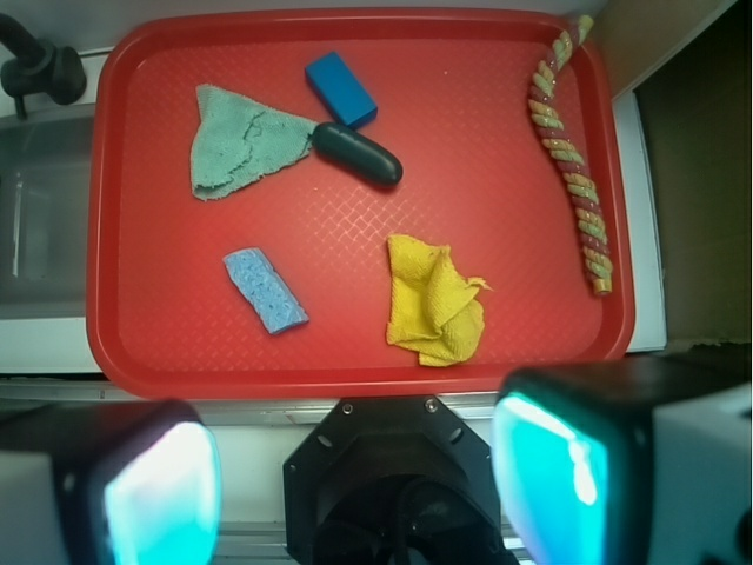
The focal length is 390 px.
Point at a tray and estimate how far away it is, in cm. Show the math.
Pixel: (141, 354)
Opposite edges: (89, 209), (622, 197)
Size in the image = sqrt((622 - 89)**2 + (209 - 197)**2) = 533 px
True size ~ 41.5 cm
Distance from the camera = focal length * true size / size in the image = 390 * 41.5 / 533 = 30.4 cm
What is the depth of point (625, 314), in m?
0.29
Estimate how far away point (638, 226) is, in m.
0.31
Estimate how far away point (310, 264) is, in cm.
29.9
